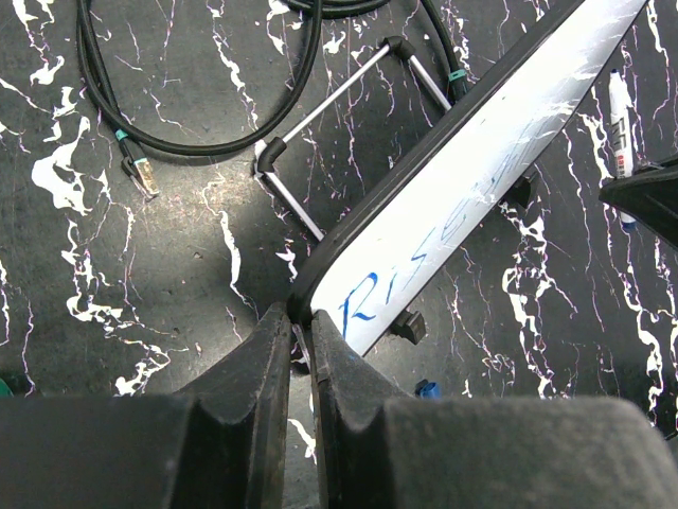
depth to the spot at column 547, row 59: 6.5 in.
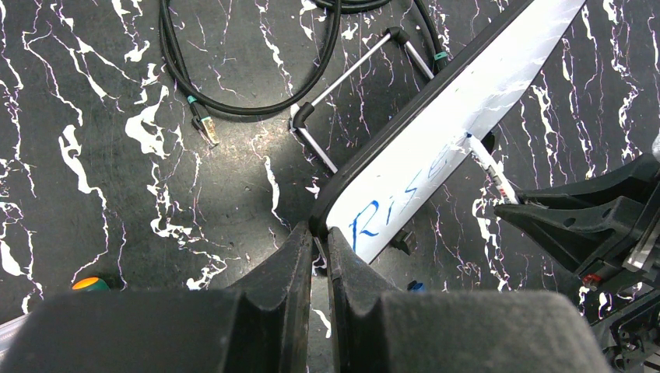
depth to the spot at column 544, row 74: 16.4 in.
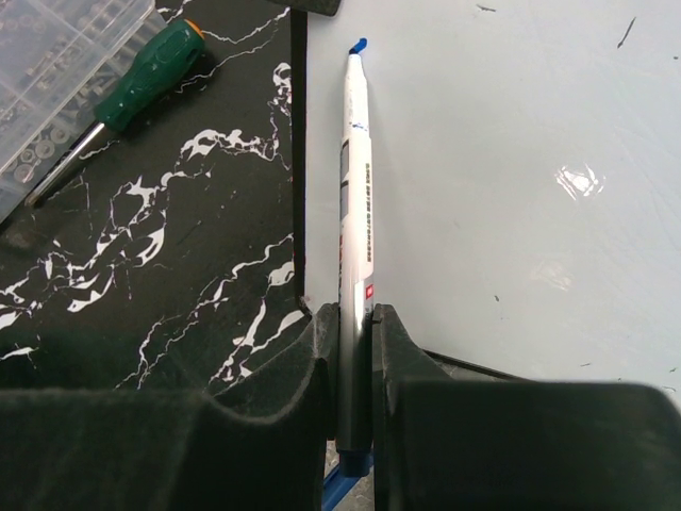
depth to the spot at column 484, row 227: 7.2 in.
